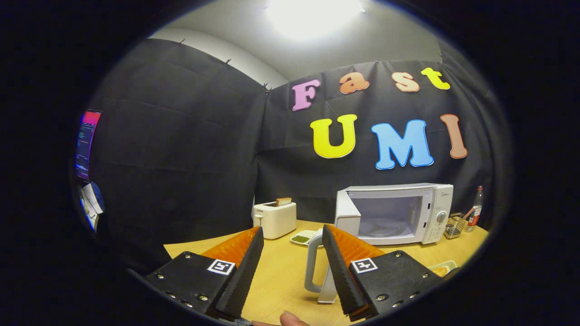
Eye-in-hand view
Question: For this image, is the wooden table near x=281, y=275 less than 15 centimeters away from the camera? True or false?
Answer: false

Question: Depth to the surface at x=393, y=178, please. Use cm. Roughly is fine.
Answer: 66 centimeters

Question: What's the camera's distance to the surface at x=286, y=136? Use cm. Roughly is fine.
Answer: 105 centimeters

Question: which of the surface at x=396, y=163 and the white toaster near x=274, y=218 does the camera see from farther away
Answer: the surface at x=396, y=163

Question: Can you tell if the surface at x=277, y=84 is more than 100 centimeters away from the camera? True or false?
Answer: true

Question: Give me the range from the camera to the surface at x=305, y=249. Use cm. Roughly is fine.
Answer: 45 centimeters

